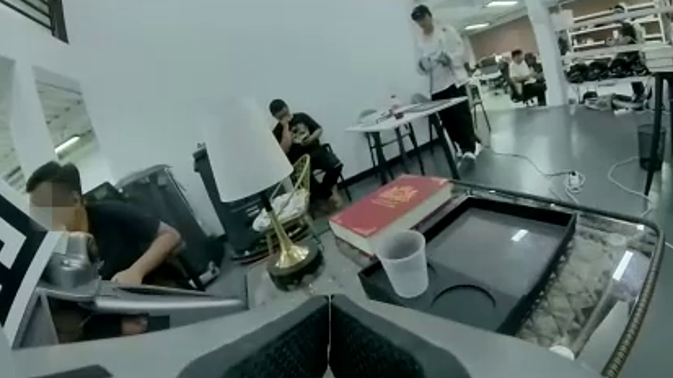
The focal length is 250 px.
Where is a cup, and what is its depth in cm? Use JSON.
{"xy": [403, 263], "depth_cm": 29.8}
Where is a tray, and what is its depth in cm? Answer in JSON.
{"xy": [522, 238], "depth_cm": 34.1}
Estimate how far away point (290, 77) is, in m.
2.550
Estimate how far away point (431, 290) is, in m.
0.308
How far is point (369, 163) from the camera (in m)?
2.969
